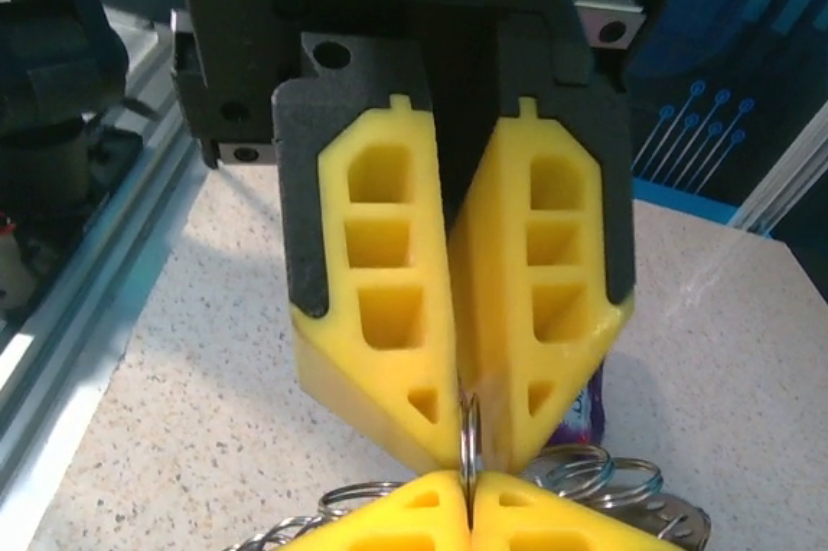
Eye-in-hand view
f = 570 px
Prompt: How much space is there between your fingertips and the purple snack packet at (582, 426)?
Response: 12.0 inches.

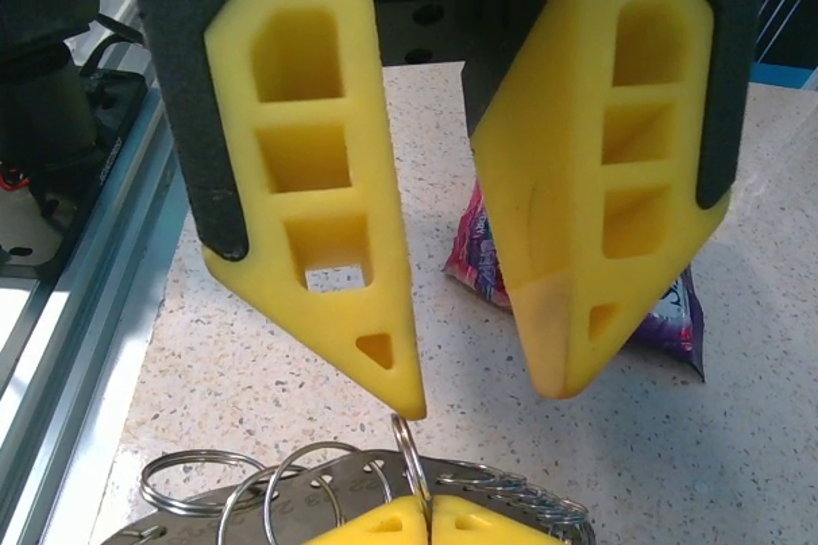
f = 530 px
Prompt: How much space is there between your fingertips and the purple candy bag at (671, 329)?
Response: 9.9 inches.

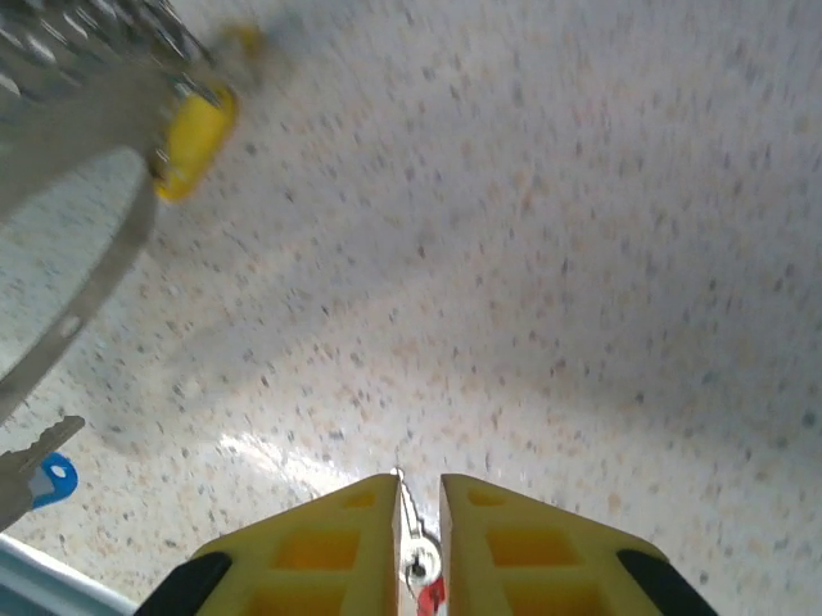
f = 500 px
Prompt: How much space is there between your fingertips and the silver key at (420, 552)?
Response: 3.7 inches.

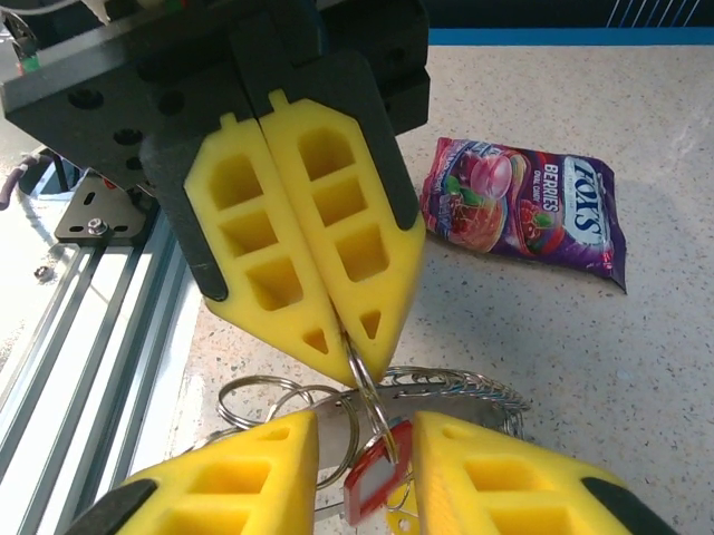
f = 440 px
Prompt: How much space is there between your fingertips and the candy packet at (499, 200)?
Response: 11.0 inches.

